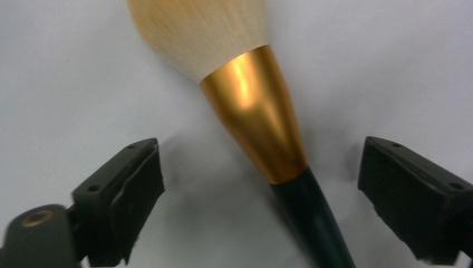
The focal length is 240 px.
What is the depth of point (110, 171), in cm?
6.5
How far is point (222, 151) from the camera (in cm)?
10.5
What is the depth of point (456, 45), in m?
0.100
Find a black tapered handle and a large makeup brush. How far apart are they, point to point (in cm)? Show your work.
Black tapered handle: pixel (299, 195), depth: about 8.9 cm
Large makeup brush: pixel (208, 34), depth: about 7.6 cm
Difference across the image: about 6.3 cm
Depth difference = 8.9 - 7.6 = 1.3 cm
Distance = sqrt(difference across the image^2 + depth difference^2) = sqrt(6.3^2 + 1.3^2) = 6.4 cm
